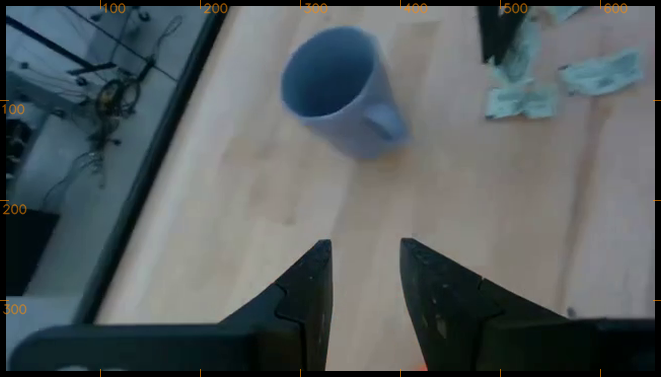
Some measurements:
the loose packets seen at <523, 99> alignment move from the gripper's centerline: 6.1 inches right and 1.4 inches up
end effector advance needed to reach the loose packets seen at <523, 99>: 7.7 inches
